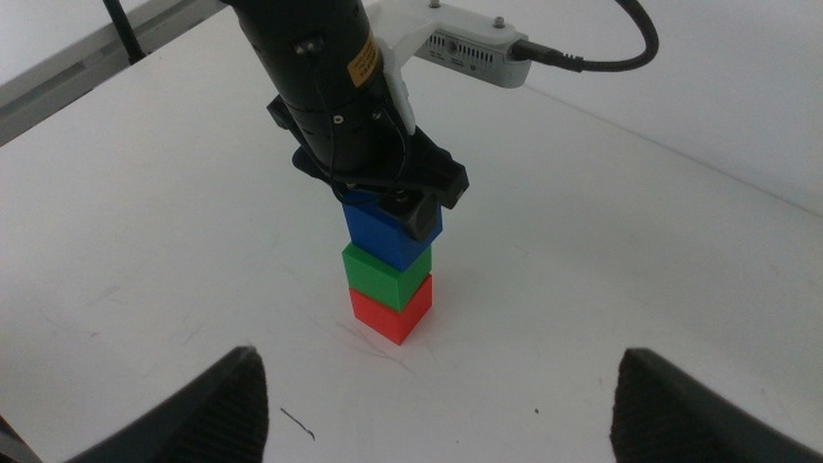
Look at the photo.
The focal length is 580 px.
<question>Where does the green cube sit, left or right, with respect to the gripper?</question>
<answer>Left</answer>
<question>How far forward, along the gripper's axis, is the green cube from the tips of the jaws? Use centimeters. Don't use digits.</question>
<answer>Twenty-nine centimetres</answer>
